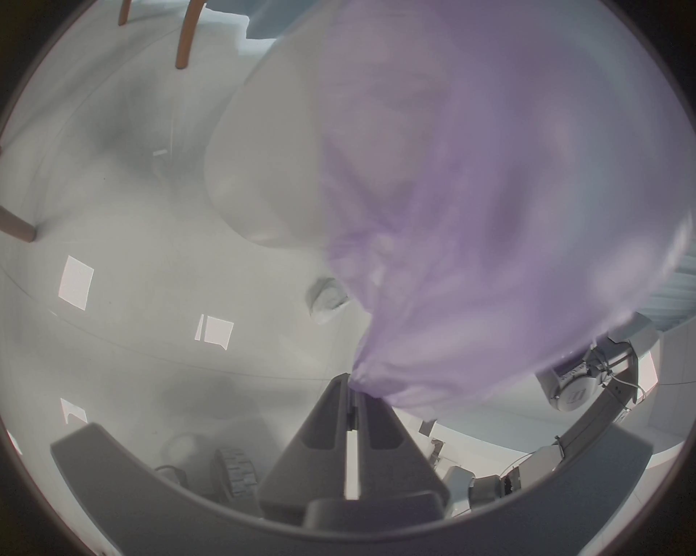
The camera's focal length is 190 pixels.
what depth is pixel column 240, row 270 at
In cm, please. About 33.0 cm
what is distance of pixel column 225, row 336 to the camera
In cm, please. About 31.2 cm
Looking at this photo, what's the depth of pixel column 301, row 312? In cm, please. About 43.0 cm
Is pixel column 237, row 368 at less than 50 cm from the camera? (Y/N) Y
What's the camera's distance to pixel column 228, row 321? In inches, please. About 12.5 in
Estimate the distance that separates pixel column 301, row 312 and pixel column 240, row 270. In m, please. About 0.168 m
